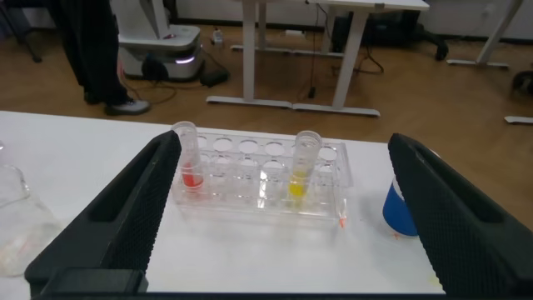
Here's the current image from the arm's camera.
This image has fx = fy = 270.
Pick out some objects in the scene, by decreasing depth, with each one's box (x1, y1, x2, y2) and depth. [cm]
black office chair: [331, 10, 449, 61], 266.7 cm
small plastic bottle: [212, 28, 223, 46], 256.5 cm
white desk: [447, 0, 523, 68], 234.3 cm
black office chair: [512, 71, 533, 96], 225.4 cm
white mobile robot base: [112, 0, 204, 81], 188.6 cm
white desk: [504, 116, 533, 124], 181.2 cm
white desk: [207, 0, 429, 117], 148.8 cm
white desk: [0, 112, 442, 300], 44.1 cm
clear plastic tube rack: [171, 132, 352, 227], 39.4 cm
blue and white cup: [382, 177, 418, 237], 34.8 cm
test tube with red liquid: [172, 122, 203, 189], 34.3 cm
test tube with yellow liquid: [289, 131, 321, 208], 32.5 cm

